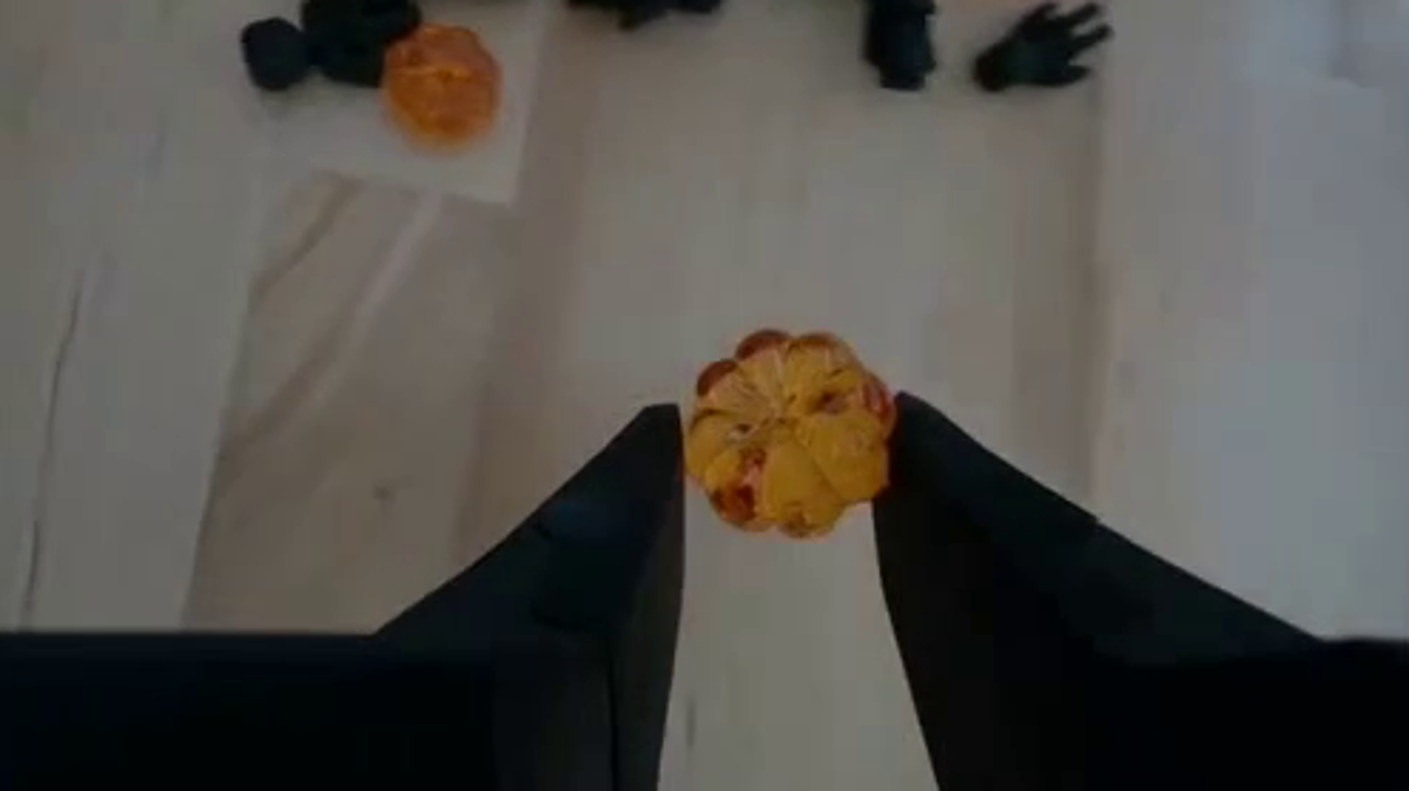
Input: Quick check: width of the orange pumpkin trinket seen at (442, 81)? Roughly is fine. Tell me briefly.
Output: roughly 2cm
